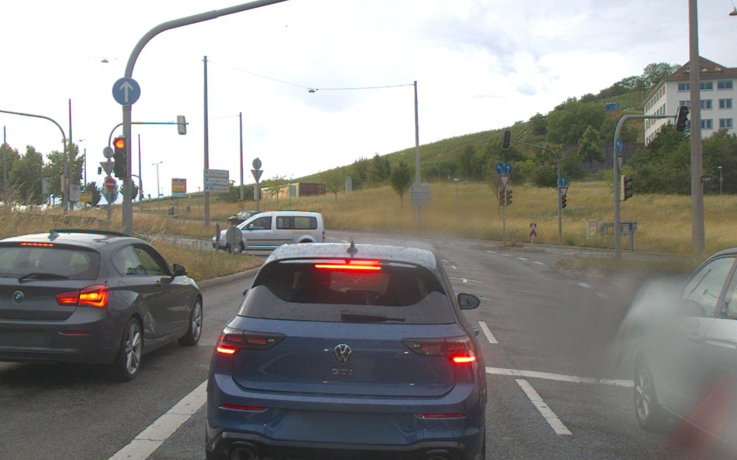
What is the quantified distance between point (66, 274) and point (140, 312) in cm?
103

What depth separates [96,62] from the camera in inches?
689

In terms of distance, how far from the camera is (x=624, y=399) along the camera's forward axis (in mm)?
8342

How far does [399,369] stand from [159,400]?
141 inches

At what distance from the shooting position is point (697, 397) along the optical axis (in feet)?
19.7

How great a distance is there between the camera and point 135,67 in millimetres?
17791

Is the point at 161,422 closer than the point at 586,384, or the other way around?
the point at 161,422

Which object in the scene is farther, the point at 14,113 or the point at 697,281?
the point at 14,113

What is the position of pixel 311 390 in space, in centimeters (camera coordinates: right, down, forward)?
(-32, 86, 468)

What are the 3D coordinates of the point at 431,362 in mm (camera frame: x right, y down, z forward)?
(355, 713, 4683)

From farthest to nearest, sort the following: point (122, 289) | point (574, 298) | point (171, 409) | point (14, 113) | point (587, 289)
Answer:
point (14, 113) > point (587, 289) > point (574, 298) > point (122, 289) > point (171, 409)

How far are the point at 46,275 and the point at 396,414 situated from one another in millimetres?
4587

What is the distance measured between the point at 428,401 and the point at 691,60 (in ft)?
86.2

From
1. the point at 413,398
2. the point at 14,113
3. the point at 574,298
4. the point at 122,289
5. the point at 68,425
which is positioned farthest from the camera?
the point at 14,113

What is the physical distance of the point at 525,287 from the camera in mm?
23191

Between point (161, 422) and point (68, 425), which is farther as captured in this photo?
point (68, 425)

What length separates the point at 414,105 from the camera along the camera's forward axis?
68084 mm

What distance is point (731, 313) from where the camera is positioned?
564cm

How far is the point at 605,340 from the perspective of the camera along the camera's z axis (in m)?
13.2

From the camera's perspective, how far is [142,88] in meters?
17.7

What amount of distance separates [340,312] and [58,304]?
4.05 m

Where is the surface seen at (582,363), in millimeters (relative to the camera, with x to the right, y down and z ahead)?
(2725, 1626, 10622)

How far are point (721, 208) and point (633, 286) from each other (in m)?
50.2
